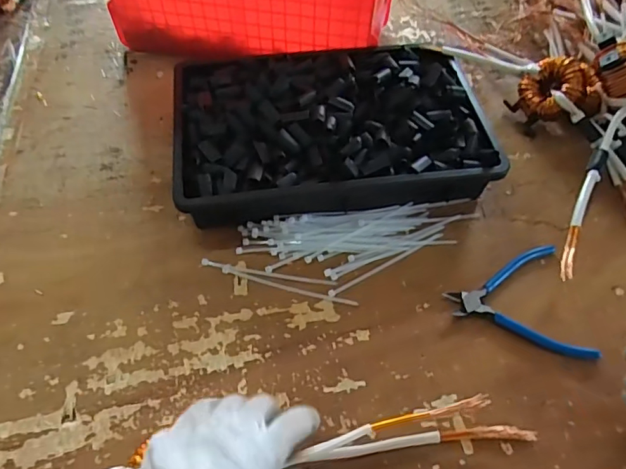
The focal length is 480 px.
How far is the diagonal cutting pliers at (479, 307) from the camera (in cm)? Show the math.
Opposite edges: (538, 246), (588, 359)
Real size parallel to the image plane ≈ 12.8 cm
Apparent size = sqrt((588 - 538)^2 + (359 - 246)^2) = 124 px
Distance = focal length * real size / apparent size = 480 * 12.8 / 124 = 49.5 cm
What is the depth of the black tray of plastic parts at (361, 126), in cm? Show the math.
Opposite edges: (173, 150), (489, 122)
Real size parallel to the image plane ≈ 39.0 cm
Apparent size = sqrt((489 - 173)^2 + (150 - 122)^2) = 317 px
Distance = focal length * real size / apparent size = 480 * 39.0 / 317 = 59.1 cm
